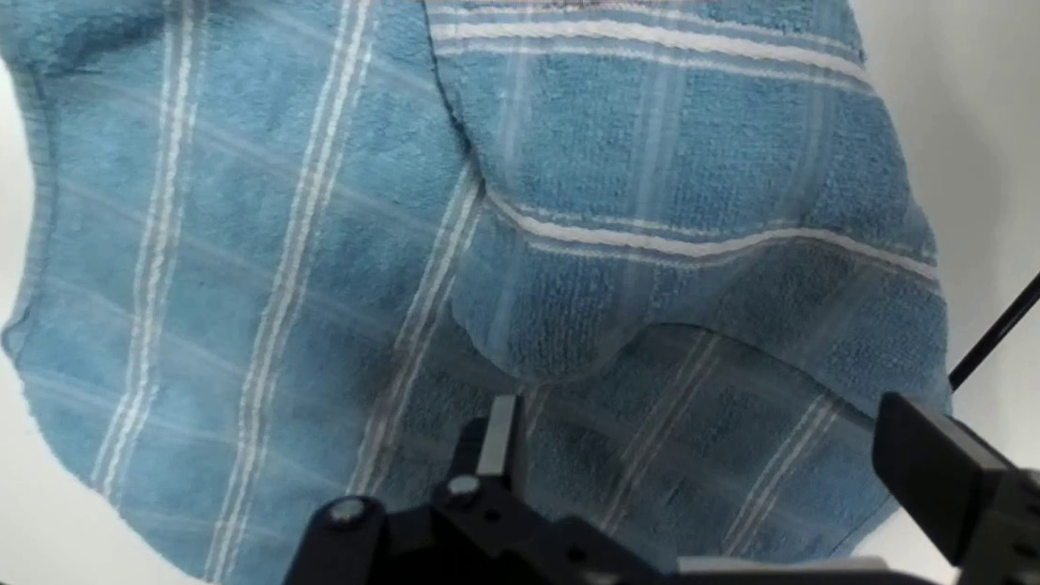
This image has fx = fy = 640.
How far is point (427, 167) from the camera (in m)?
0.247
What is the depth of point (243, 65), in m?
0.237
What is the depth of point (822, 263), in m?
0.229
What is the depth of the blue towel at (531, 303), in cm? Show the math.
Real span ~ 38.9 cm
Endpoints: (14, 303), (945, 303)
Span in the image = 945 - 14 = 931 px
Depth = focal length * real span / span in the image = 640 * 38.9 / 931 = 26.7 cm
